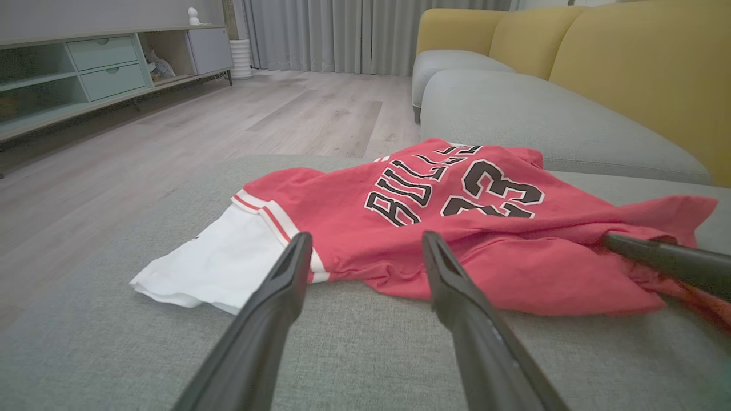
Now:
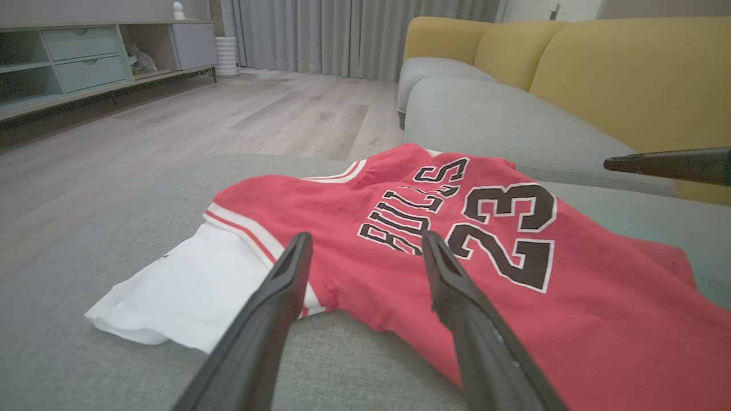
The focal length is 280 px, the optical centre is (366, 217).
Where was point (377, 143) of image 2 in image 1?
[392, 139]
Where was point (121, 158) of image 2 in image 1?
[146, 163]
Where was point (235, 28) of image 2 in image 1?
[248, 31]
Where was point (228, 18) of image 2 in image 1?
[241, 21]
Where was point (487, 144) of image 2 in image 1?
[510, 136]
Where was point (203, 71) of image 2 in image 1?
[219, 75]
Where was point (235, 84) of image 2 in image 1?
[250, 86]
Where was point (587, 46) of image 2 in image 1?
[609, 31]
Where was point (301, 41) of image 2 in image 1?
[312, 40]
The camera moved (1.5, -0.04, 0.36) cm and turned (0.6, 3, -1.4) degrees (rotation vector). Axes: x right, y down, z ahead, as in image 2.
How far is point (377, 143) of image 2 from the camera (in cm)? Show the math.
In image 1: (392, 139)
Lens distortion: small
Corrected for the turn = (392, 139) rotated by (-0.6, -3, 1.4) degrees = (379, 143)
Parallax in x = 379 − 377 = 2 px, too small to triangulate
Estimated depth ≈ 154.1 cm
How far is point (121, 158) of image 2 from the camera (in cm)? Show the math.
In image 1: (146, 163)
Lens distortion: too large to triangulate
Estimated depth ≈ 117.8 cm
